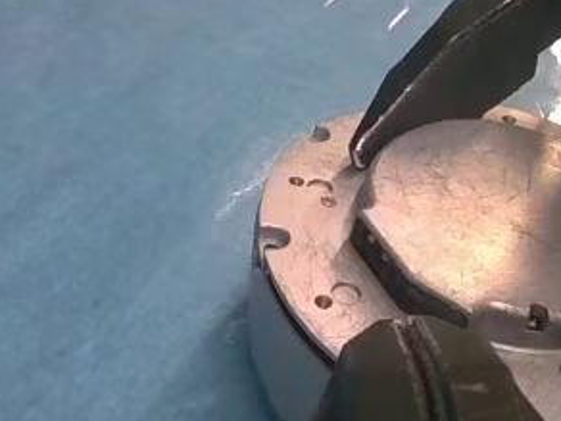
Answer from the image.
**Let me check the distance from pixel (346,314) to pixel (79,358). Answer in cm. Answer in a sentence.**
From pixel (346,314) to pixel (79,358) it is 6.2cm.

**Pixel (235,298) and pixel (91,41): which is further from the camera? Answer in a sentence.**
In terms of distance to the camera, between pixel (235,298) and pixel (91,41) the larger belongs to pixel (91,41).

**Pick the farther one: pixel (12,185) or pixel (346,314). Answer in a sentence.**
Of pixel (12,185) and pixel (346,314), the camera is farther from pixel (12,185).

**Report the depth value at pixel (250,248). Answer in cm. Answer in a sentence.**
The camera sees pixel (250,248) at a depth of 18.6cm.

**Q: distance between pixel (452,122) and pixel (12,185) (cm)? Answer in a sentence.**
Pixel (452,122) and pixel (12,185) sit about 11.0cm from each other.

